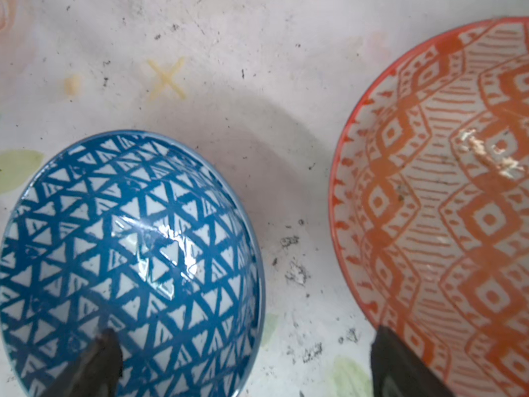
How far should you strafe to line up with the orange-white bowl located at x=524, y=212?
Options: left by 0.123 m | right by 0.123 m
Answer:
right by 0.123 m
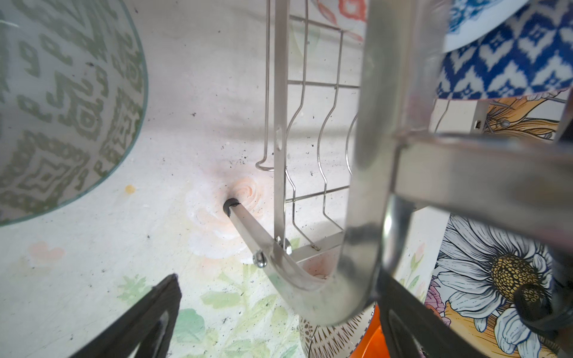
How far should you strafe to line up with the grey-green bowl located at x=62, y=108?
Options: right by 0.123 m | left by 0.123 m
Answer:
left by 0.123 m
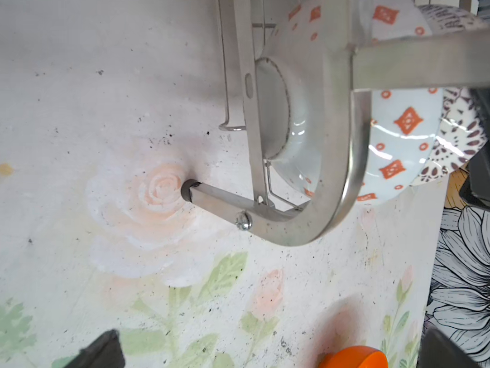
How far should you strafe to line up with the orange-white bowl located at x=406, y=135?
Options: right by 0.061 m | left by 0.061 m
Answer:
right by 0.061 m
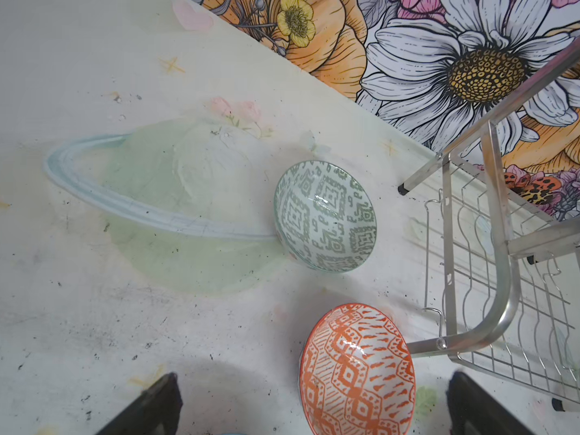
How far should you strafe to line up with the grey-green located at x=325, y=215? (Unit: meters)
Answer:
right by 0.017 m
